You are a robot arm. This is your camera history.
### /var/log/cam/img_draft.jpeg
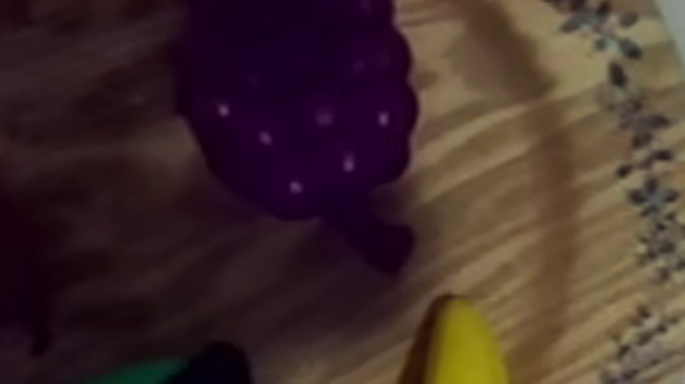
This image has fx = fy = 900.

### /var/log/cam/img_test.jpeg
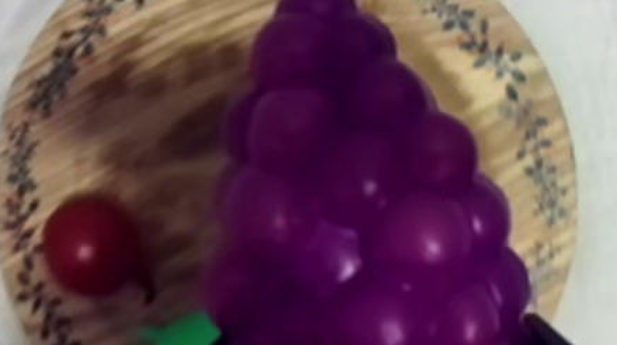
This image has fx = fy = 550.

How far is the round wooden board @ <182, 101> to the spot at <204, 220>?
0.064 meters
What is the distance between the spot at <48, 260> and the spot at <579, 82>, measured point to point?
0.313 meters
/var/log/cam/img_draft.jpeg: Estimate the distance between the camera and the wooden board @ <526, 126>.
0.313 meters
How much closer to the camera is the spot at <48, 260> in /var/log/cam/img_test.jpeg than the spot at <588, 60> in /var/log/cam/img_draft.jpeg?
0.058 meters
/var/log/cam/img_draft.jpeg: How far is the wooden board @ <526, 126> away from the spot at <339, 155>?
0.078 meters
